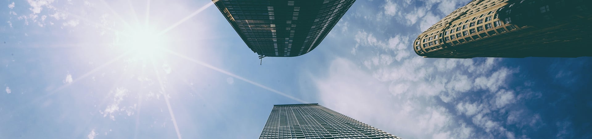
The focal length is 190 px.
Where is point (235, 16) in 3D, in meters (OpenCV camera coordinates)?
(-17.90, -15.72, 57.06)

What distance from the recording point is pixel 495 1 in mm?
60219

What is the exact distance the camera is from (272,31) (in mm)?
69500

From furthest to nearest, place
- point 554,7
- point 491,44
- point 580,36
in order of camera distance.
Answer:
1. point 491,44
2. point 580,36
3. point 554,7

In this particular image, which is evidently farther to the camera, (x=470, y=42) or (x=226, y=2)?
(x=470, y=42)

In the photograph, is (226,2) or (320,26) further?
(320,26)

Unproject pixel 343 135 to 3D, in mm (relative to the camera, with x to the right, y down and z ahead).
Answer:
(16208, 22797, 66562)

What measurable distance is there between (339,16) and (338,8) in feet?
42.5

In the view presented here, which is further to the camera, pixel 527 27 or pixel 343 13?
pixel 343 13

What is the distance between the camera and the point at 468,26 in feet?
191

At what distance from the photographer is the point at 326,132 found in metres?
71.7

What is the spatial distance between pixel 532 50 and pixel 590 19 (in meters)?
43.8

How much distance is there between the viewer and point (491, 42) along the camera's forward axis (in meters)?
57.7

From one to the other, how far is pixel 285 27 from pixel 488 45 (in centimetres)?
6604

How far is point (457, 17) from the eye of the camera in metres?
74.1

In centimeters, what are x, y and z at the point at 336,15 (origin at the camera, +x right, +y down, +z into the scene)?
(1408, -1858, 6706)

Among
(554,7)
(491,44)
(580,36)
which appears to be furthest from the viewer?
(491,44)

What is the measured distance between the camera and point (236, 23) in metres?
63.9

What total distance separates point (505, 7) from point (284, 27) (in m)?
58.5

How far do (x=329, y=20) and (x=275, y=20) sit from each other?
780 inches

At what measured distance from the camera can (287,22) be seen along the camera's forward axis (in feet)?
206

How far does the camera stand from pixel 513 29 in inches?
1804

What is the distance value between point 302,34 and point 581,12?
63.3 m
